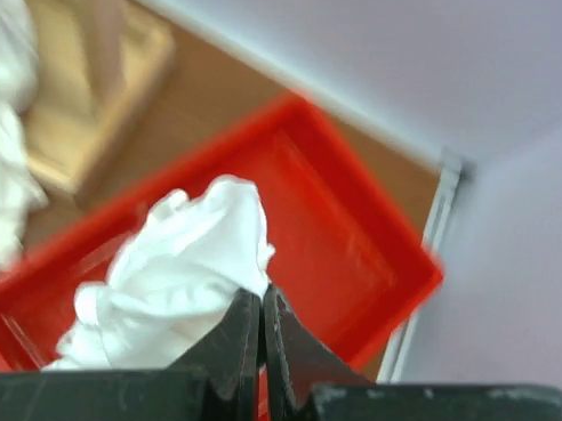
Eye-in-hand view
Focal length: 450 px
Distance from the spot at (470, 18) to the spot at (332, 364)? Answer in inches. 21.2 in
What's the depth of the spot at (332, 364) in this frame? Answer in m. 0.083 m
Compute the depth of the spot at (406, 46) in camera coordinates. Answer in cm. 58.2 cm
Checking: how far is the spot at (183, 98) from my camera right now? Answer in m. 0.607 m
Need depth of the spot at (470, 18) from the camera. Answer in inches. 20.5 in
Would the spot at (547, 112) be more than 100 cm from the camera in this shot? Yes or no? No
